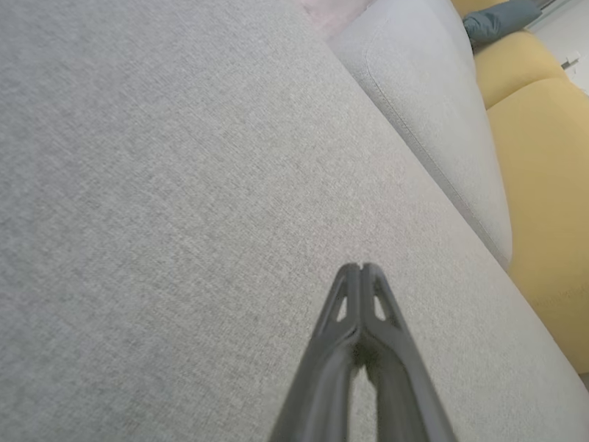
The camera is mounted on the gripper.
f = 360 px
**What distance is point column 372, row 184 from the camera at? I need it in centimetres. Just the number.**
29.6

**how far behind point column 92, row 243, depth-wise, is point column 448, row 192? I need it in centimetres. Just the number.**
49.4

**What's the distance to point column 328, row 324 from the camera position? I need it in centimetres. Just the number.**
7.9

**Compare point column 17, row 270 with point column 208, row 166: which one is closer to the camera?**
point column 17, row 270

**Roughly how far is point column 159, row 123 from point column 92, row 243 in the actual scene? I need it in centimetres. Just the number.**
7.1

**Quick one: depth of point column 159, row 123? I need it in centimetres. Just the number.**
18.9

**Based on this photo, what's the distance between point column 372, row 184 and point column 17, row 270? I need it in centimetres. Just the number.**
23.1

